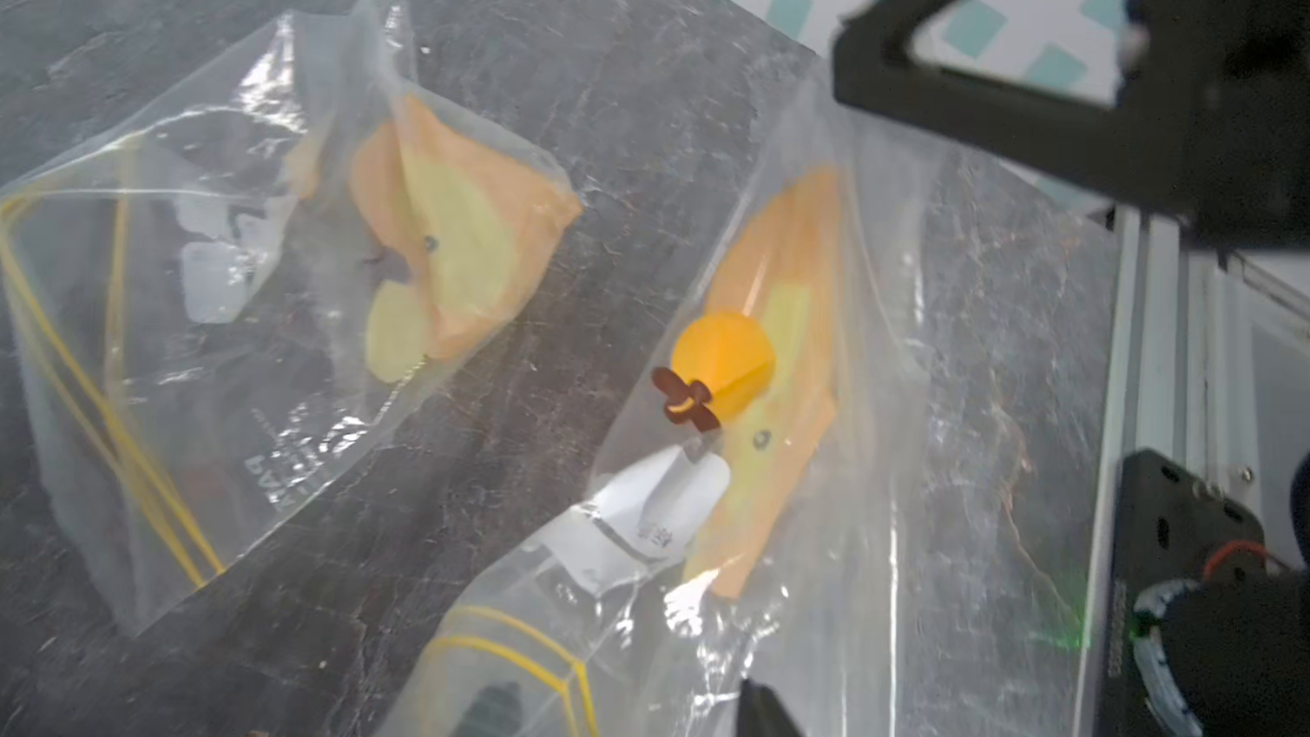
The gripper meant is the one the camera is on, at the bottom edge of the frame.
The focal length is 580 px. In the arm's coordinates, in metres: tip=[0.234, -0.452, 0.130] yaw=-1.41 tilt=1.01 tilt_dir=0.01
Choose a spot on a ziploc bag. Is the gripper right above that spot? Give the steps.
Ziploc bag: pixel (263, 261)
Spot straight below the gripper: (541, 733)
Offset right in the picture ≈ -0.130 m
Offset up in the picture ≈ 0.163 m
Picture right, in the arm's axes = (cos(yaw), sin(yaw)) = (cos(-1.41), sin(-1.41)) = (0.160, -0.987)
Picture up, in the arm's axes = (-sin(yaw), cos(yaw)) = (0.987, 0.160)
Move = offset right * picture right + offset up * picture up = -0.130 * (0.160, -0.987) + 0.163 * (0.987, 0.160) = (0.140, 0.154) m
New position = tip + move = (0.234, -0.452) + (0.140, 0.154) = (0.374, -0.298) m
Distance to move = sqrt(0.140^2 + 0.154^2) = 0.208 m
Lined up (within 0.02 m)? 0.208 >= 0.02, so no
